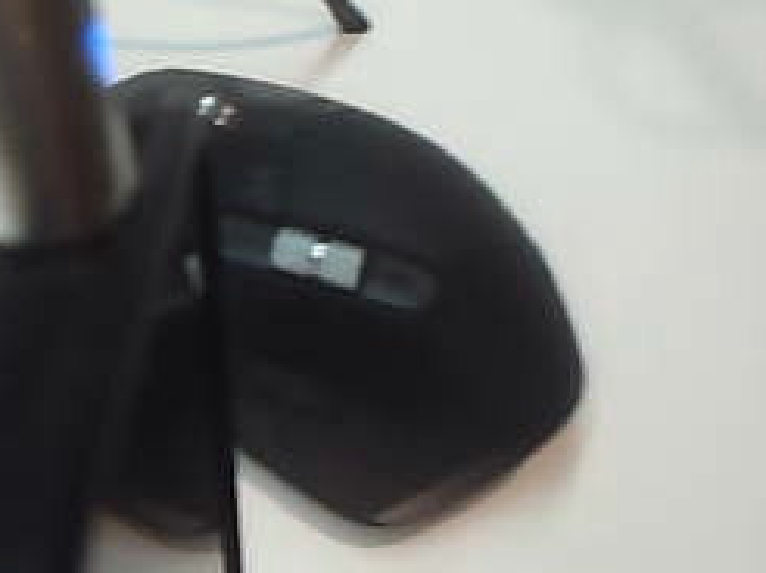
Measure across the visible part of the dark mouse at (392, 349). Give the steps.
Actual span: about 9.1 cm
Edge pixels: (300, 91), (448, 504)
Span in pixels = sqrt((448 - 300)^2 + (504 - 91)^2) = 439 px
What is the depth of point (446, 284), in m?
0.265
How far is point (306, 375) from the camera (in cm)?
27.2
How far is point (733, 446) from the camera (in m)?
0.332
